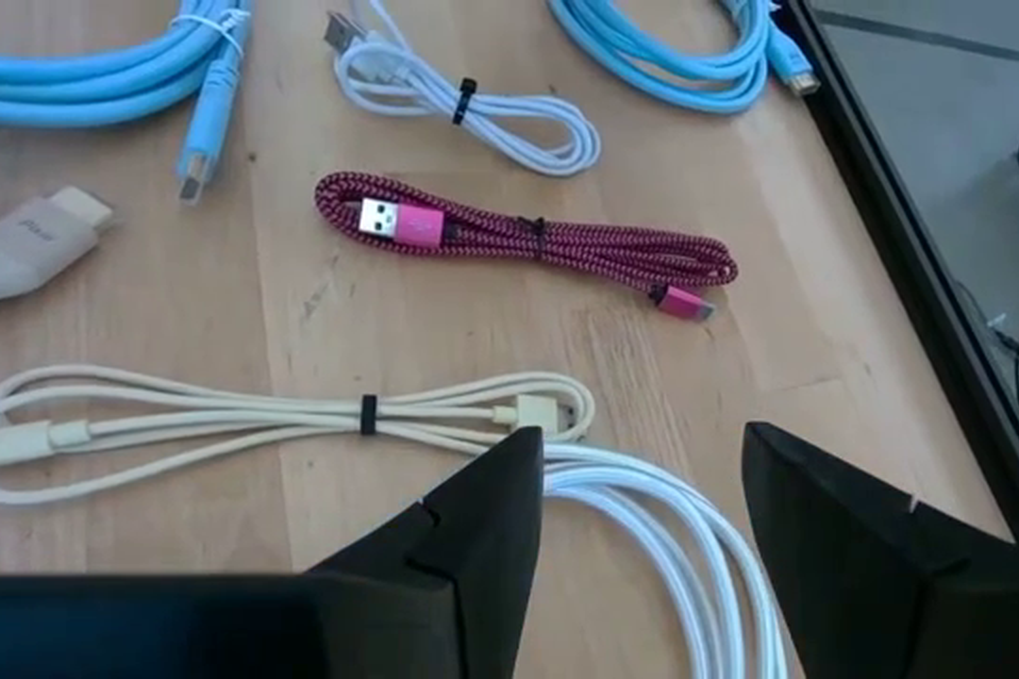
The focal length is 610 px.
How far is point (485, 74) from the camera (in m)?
0.278
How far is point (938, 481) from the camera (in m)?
0.279
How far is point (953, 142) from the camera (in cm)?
220.3
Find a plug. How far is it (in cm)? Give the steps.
Pixel: (44, 234)
Edges: (13, 213), (54, 274)
Size in the image = √((54 - 13)² + (274 - 213)²) = 73 px
Real size ≈ 2.1 cm
Depth = focal length × real size / size in the image = 610 × 2.1 / 73 = 17.5 cm
